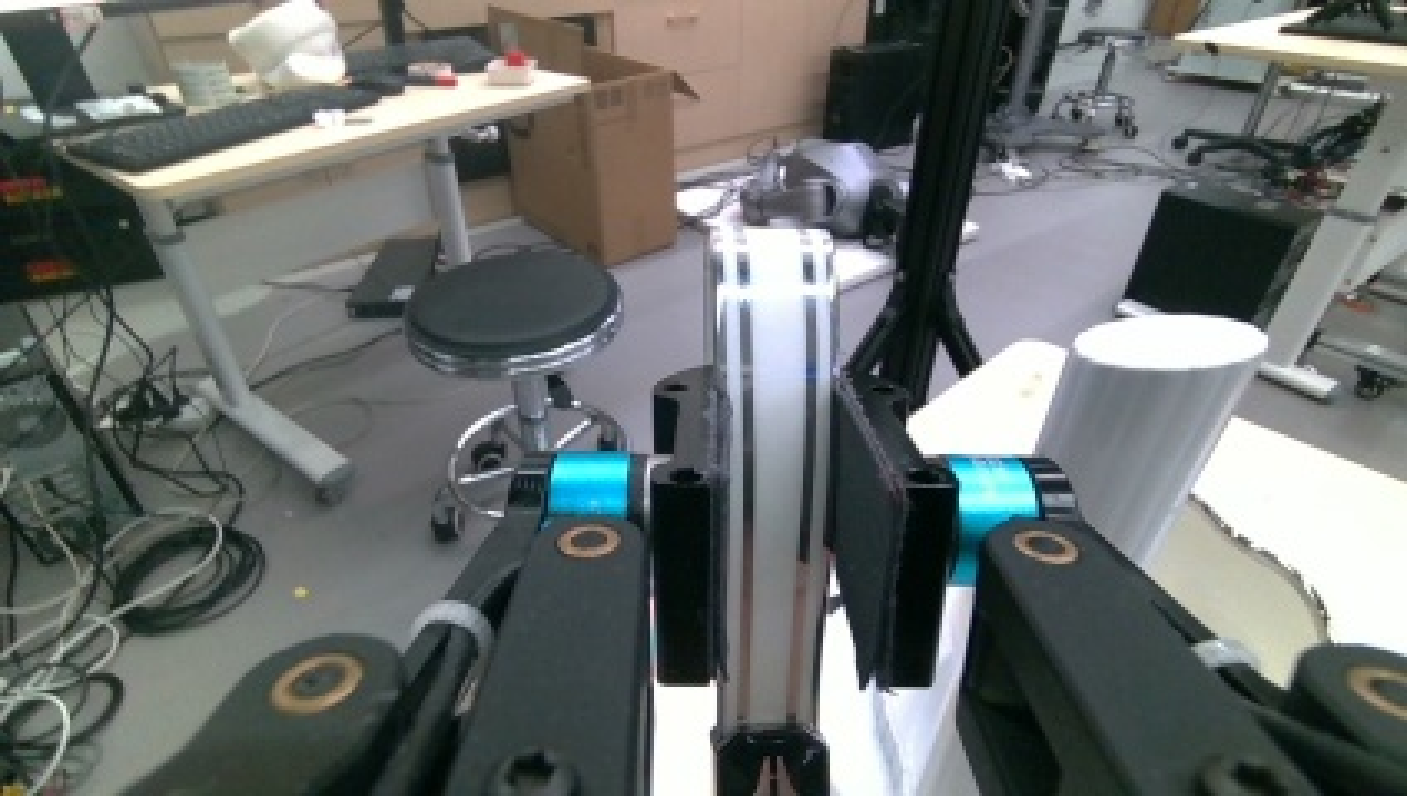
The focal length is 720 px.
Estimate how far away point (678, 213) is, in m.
2.25
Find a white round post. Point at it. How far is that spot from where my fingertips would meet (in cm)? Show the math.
Where the fingertips would meet: pixel (765, 445), depth ≈ 11.4 cm
White round post: pixel (1146, 432), depth ≈ 8.9 cm
Ahead = object depth - fingertip depth = 8.9 - 11.4 = -2.5 cm
Right of the fingertips ≈ 4.5 cm
Down from the fingertips ≈ -0.3 cm
Straight-line distance = √(ahead² + right² + down²) = √((-2.5)² + 4.5² + (-0.3)²) = 5.2 cm
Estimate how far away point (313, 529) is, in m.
1.28
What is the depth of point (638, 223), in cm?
216.0
